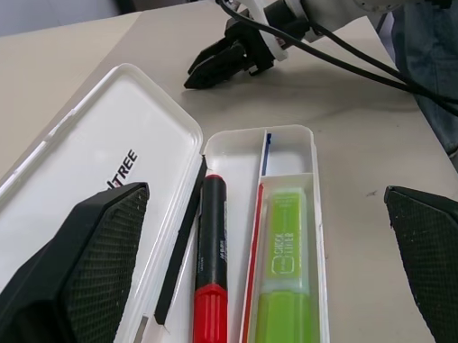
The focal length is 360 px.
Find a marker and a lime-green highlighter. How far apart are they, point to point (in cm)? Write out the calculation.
Marker: pixel (211, 295), depth: about 19.3 cm
Lime-green highlighter: pixel (283, 337), depth: about 16.9 cm
Offset in the image plane: about 3.9 cm
Depth offset = 19.3 - 16.9 = 2.4 cm
Distance = sqrt(offset in the image plane^2 + depth offset^2) = sqrt(3.9^2 + 2.4^2) = 4.6 cm
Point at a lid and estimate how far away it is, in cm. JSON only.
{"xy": [127, 133], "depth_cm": 23.3}
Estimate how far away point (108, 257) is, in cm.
7.3
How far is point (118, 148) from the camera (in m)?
0.223
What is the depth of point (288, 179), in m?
0.248
